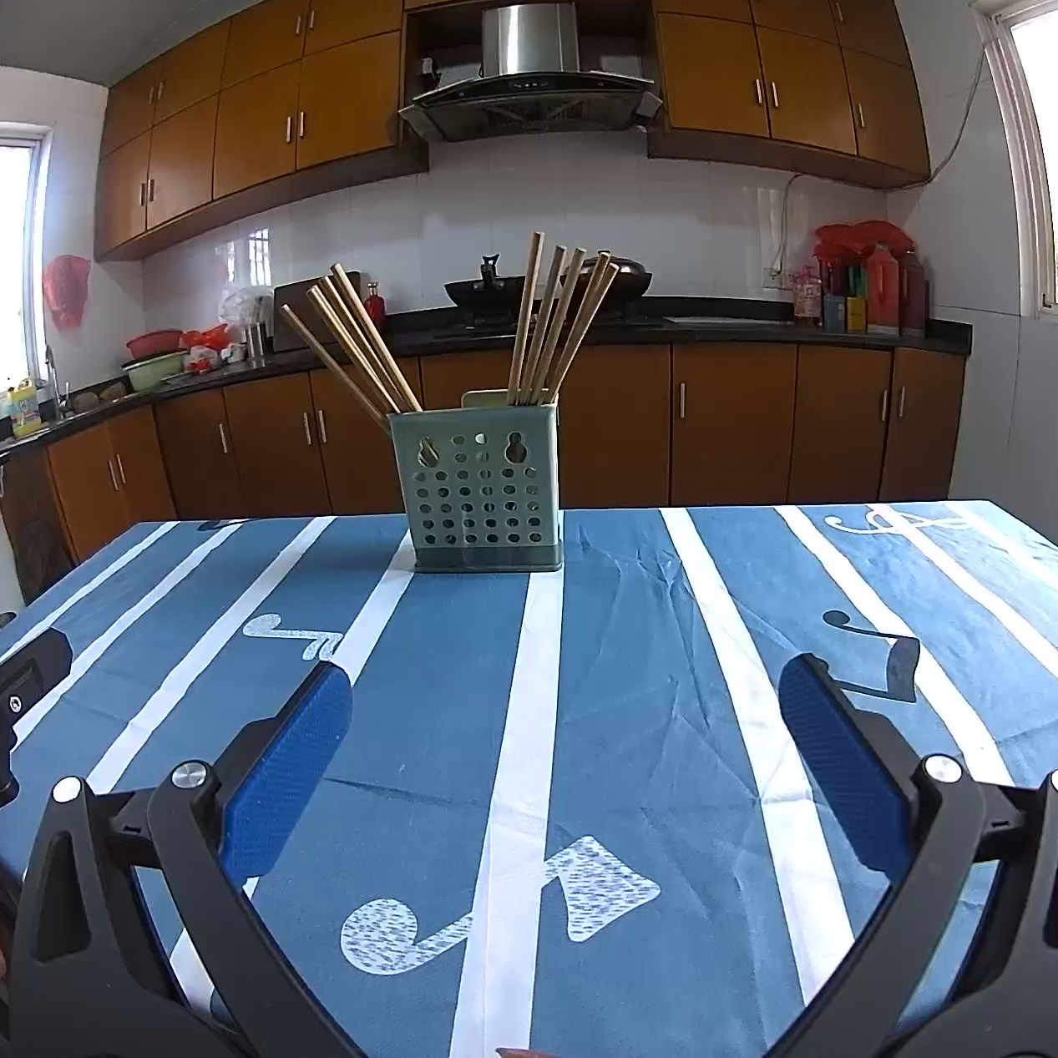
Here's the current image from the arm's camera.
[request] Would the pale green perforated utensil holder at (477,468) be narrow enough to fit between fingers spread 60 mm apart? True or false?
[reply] false
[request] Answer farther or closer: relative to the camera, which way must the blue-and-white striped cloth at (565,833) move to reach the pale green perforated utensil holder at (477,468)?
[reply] farther
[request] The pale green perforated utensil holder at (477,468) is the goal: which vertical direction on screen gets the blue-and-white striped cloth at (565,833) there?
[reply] up
